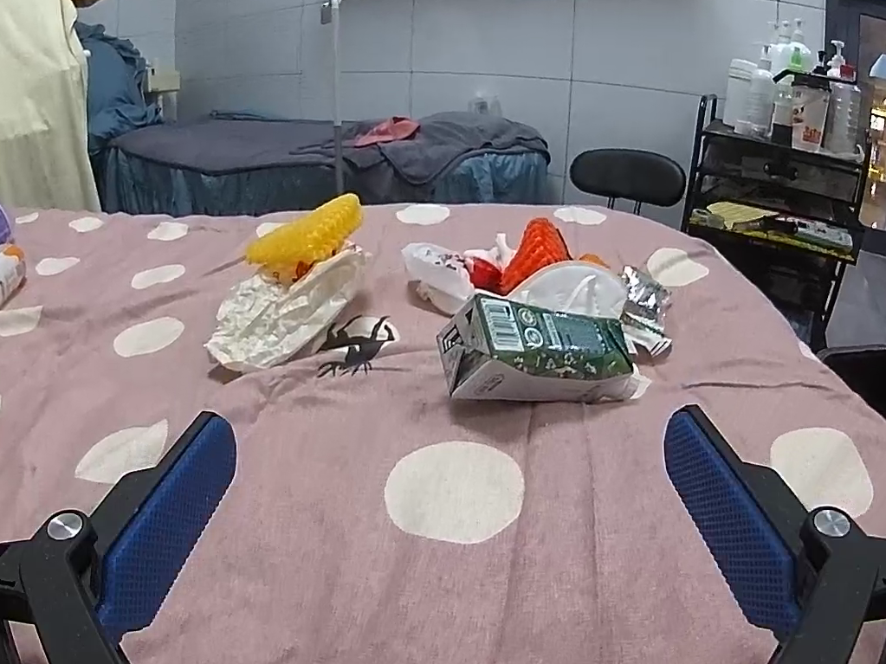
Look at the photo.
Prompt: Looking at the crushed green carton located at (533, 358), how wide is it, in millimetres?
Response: About 56 mm.

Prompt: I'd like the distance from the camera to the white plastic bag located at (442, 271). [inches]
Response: About 17.2 in.

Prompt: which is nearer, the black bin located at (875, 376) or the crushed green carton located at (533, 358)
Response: The crushed green carton.

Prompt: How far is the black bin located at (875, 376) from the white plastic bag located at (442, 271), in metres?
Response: About 0.511 m.

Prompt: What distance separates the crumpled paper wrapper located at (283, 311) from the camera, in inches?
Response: About 14.4 in.

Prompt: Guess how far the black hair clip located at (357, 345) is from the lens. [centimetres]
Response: About 36.7 cm.

